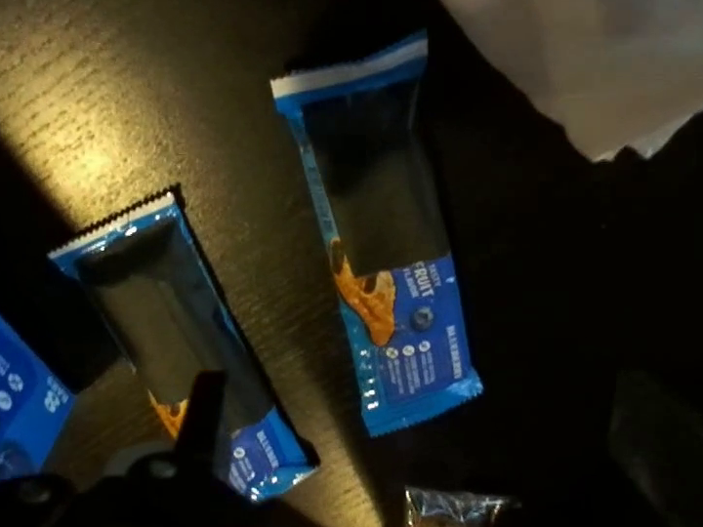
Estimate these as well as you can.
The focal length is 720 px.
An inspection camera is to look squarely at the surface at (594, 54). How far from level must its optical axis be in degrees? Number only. 54
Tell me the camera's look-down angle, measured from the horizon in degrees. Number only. 66
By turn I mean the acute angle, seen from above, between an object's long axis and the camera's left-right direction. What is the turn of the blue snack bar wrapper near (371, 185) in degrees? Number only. 78
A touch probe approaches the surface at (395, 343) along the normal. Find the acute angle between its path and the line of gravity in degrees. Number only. 2
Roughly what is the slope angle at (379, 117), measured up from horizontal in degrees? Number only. 20
